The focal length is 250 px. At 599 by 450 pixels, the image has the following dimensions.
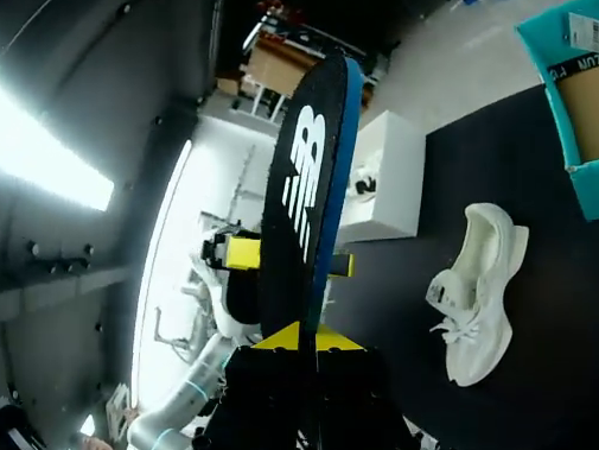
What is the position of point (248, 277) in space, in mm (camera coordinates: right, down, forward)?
(-60, 60, 284)

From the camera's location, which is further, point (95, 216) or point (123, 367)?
point (123, 367)

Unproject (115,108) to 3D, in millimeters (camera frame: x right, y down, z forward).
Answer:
(-2640, -1681, 2595)

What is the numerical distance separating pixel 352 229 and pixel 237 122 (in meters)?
4.892

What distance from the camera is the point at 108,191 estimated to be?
1942 mm

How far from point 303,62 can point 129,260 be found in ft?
14.898

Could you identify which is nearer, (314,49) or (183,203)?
(314,49)

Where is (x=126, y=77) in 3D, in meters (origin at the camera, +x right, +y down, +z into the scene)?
(-2.447, -2.081, 2.448)

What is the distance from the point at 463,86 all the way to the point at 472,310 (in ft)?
6.513

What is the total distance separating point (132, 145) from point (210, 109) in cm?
184.7

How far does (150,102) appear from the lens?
3522 millimetres

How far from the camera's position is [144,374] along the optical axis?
3.810 metres

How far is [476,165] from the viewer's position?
427mm

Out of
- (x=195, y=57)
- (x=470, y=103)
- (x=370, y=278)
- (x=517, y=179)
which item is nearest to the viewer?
(x=517, y=179)

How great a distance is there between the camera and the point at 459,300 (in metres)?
0.295

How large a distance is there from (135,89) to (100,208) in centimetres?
227.3

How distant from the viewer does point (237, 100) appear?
484.5 centimetres

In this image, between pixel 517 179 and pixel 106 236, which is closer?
pixel 517 179

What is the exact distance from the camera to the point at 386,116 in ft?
1.882

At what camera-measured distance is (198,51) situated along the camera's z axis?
3.351 m

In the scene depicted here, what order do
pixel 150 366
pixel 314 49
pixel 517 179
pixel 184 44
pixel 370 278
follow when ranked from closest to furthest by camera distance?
pixel 517 179
pixel 370 278
pixel 314 49
pixel 184 44
pixel 150 366

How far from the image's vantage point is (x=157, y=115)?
4042 millimetres

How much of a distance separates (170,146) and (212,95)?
144.5 centimetres
